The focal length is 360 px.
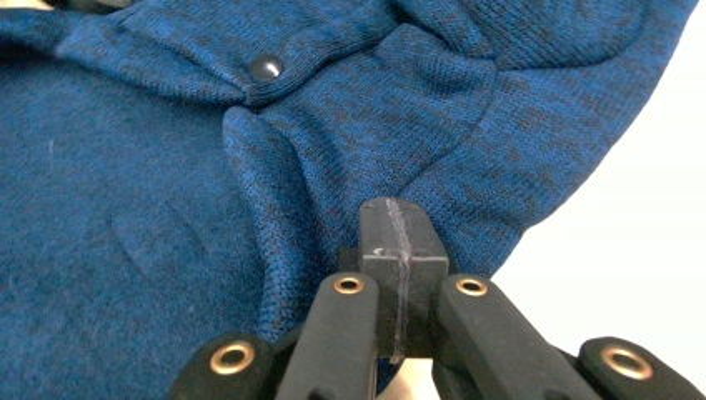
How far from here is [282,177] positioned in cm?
10.1

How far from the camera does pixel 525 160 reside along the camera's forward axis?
0.104 m

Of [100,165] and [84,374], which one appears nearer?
[84,374]

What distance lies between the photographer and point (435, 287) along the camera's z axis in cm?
7.4

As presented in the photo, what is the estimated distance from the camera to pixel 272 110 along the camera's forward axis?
12.7 centimetres

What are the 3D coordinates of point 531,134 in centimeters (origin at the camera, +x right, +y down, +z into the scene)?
(5.4, -2.0, 10.9)

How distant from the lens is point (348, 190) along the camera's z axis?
4.03 inches

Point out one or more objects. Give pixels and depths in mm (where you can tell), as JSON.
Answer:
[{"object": "fabric", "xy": [167, 207], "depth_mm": 108}, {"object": "dark button", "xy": [267, 65]}]

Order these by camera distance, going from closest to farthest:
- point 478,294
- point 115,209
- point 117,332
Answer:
1. point 478,294
2. point 117,332
3. point 115,209

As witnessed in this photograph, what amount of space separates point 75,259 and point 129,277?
1.7 cm

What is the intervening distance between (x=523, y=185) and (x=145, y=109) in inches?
5.33

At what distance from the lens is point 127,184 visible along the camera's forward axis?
0.117 m

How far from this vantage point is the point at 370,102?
0.126 metres

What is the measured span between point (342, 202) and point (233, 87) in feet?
0.200

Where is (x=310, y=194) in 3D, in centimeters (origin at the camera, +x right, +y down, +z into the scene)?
(-1.2, -0.2, 10.4)

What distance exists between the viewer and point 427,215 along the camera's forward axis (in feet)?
0.295

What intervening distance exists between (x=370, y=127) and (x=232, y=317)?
69 mm

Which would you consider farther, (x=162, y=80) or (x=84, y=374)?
(x=162, y=80)
